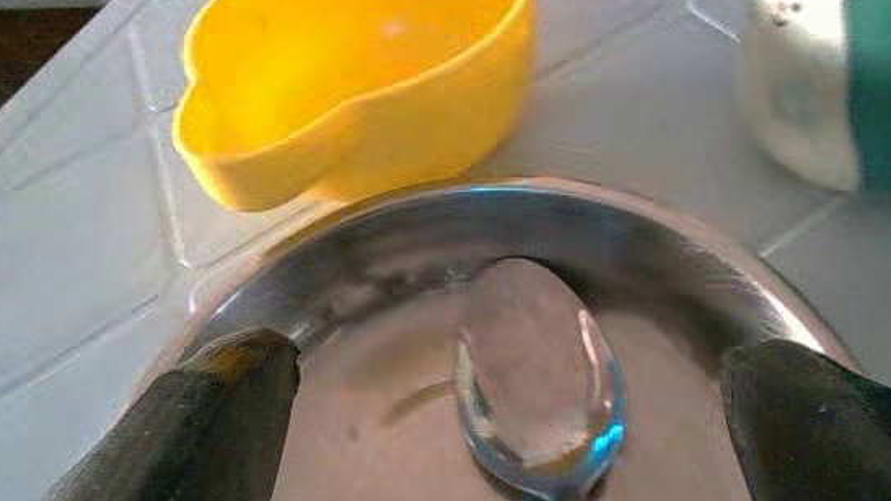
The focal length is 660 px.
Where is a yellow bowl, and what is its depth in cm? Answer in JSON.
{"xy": [359, 67], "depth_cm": 23.7}
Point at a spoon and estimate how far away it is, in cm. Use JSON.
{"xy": [539, 384], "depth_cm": 15.9}
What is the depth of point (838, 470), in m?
0.07
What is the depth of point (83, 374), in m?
0.20
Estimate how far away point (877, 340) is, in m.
0.17
